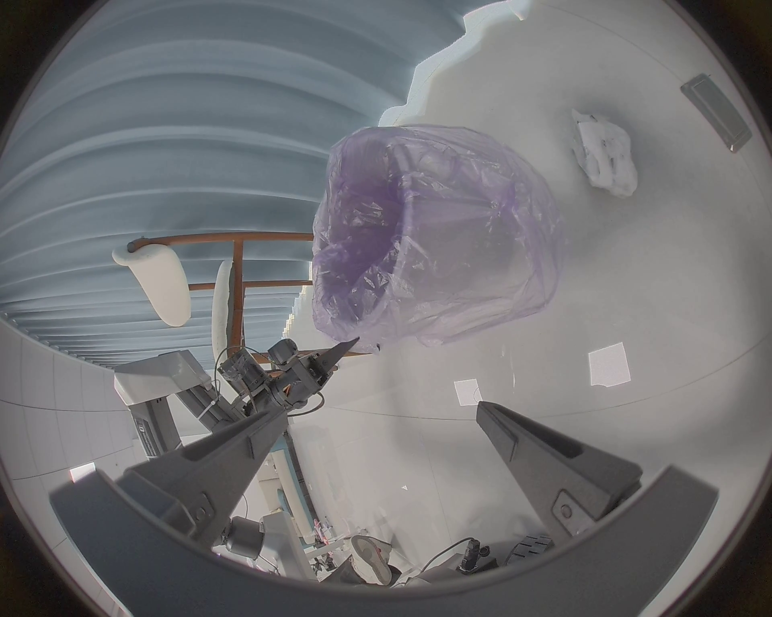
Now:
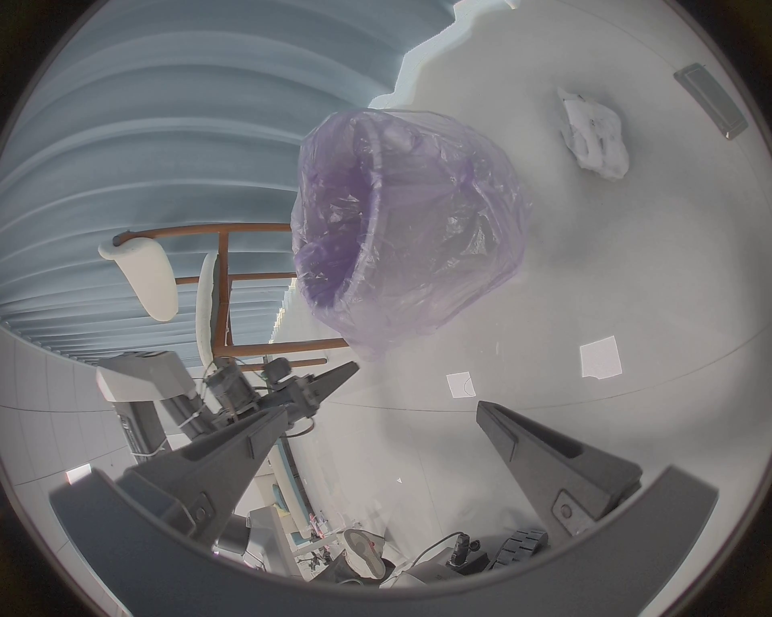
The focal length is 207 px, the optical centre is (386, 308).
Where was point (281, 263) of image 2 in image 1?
[293, 271]
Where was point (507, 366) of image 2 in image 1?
[518, 375]
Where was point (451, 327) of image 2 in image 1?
[464, 337]
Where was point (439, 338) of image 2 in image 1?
[452, 348]
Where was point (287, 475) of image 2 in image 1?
[292, 480]
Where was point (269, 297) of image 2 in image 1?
[280, 303]
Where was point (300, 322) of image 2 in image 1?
[308, 329]
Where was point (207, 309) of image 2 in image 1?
[223, 316]
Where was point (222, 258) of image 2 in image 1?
[237, 266]
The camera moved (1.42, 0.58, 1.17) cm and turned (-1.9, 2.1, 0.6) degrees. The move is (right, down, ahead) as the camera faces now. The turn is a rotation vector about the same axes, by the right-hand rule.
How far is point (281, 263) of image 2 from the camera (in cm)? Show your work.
Match in image 1: (293, 271)
Lens distortion: too large to triangulate
Depth by eye ≈ 95.4 cm
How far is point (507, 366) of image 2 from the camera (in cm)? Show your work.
Match in image 1: (518, 375)
Lens distortion: too large to triangulate
Depth by eye ≈ 28.1 cm
